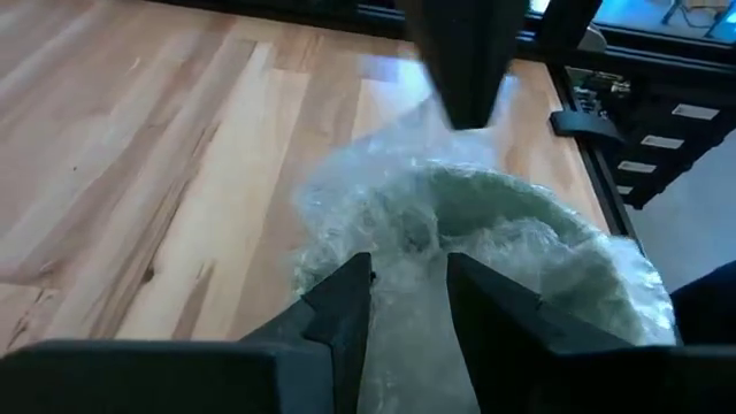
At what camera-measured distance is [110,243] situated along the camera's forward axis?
19.6 centimetres

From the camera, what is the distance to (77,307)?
0.174 meters

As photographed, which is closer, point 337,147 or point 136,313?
point 136,313

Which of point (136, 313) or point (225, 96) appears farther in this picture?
point (225, 96)

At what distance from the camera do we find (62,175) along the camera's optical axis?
0.713 ft

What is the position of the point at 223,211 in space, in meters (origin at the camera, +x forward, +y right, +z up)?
(0.217, -0.086, 0.000)

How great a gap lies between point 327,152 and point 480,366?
201 mm

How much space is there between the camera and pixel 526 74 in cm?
36.7

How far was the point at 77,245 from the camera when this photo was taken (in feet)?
0.632

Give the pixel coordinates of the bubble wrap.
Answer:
(405, 248)

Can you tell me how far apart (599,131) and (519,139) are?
0.243 feet

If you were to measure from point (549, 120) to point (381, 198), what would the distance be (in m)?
0.244

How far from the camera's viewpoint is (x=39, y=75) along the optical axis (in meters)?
0.266

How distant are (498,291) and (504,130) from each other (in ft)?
0.829

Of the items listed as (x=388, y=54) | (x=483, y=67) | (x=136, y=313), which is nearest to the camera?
(x=483, y=67)

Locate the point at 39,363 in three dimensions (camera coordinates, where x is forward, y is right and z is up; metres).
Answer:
(0.035, -0.032, -0.015)

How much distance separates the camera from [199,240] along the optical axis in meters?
0.203

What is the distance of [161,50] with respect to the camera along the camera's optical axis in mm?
303
